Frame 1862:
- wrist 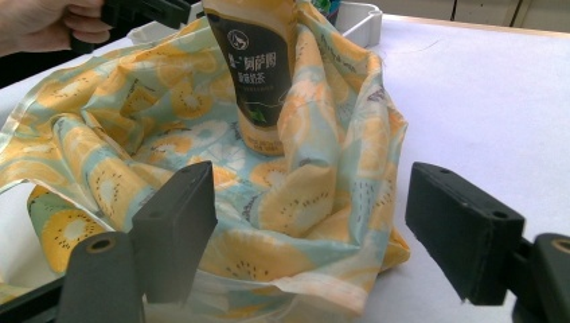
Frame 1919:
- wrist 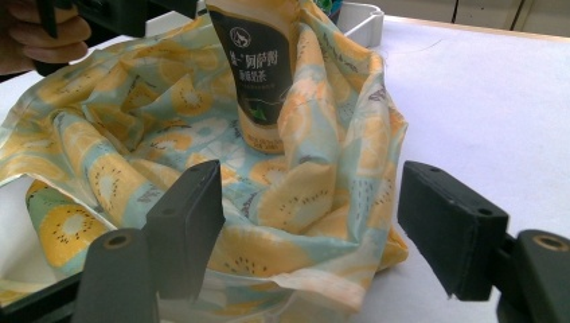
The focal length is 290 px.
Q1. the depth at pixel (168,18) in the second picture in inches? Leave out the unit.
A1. 18.1

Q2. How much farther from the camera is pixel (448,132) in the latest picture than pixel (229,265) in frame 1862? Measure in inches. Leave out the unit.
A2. 5.6

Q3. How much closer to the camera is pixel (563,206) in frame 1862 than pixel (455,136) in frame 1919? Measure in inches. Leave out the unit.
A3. 2.3

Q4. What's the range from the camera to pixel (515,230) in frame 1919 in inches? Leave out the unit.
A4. 6.7

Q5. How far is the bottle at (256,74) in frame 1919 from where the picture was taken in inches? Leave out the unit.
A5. 7.6

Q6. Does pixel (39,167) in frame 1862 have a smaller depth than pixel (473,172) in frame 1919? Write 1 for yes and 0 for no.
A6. 1

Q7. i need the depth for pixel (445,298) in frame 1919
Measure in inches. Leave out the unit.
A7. 5.9

